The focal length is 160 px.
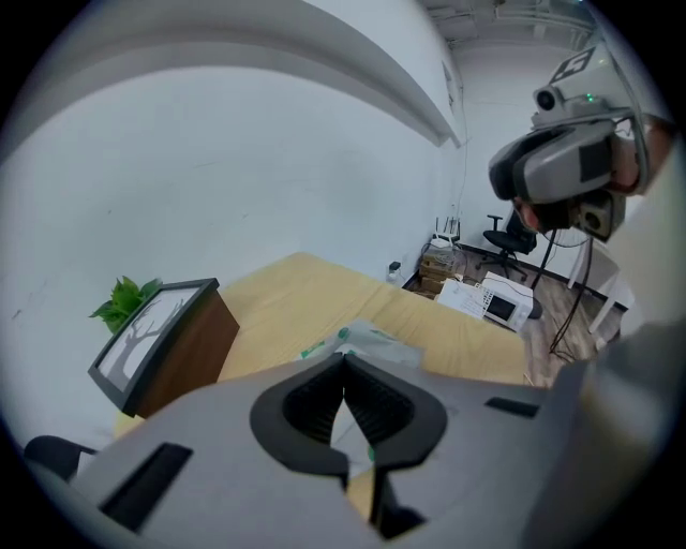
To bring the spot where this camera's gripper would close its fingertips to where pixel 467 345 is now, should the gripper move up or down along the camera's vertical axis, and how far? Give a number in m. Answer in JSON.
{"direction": "down", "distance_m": 0.057}

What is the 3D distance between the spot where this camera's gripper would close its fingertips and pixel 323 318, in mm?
178

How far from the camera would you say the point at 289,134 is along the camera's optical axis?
15.05 inches

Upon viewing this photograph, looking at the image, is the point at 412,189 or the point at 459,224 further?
the point at 459,224

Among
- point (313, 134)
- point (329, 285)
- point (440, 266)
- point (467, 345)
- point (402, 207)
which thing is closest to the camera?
point (467, 345)

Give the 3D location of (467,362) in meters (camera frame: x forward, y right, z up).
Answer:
(0.179, 0.178, -0.126)

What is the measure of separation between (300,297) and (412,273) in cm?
148.3

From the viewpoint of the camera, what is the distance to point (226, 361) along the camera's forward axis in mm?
207

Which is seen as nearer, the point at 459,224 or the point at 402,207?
the point at 402,207

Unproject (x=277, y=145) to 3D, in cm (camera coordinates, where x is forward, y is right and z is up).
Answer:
(37.0, -18.6, 36.9)

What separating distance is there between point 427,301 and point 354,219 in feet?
1.72

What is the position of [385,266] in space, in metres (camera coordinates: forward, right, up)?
(1.070, 0.289, 0.055)

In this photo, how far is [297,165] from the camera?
43.8 centimetres

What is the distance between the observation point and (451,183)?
1.83 m

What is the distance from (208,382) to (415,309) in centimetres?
35.4

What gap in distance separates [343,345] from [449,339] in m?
0.17

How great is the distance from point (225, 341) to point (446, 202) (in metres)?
2.58

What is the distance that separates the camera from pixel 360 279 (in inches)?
14.84

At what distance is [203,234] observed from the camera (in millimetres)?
318

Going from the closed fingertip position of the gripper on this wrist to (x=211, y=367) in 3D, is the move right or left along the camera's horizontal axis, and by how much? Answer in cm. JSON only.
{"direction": "left", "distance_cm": 19.7}

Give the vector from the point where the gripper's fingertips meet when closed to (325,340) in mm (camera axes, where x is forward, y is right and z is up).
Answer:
(89, -30, -32)

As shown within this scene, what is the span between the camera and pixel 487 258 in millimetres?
1974

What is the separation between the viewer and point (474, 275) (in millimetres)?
1694

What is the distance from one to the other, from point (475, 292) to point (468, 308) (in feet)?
0.74

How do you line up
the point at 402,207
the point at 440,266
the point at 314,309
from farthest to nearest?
the point at 440,266, the point at 402,207, the point at 314,309

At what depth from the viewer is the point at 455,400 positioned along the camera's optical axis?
48mm
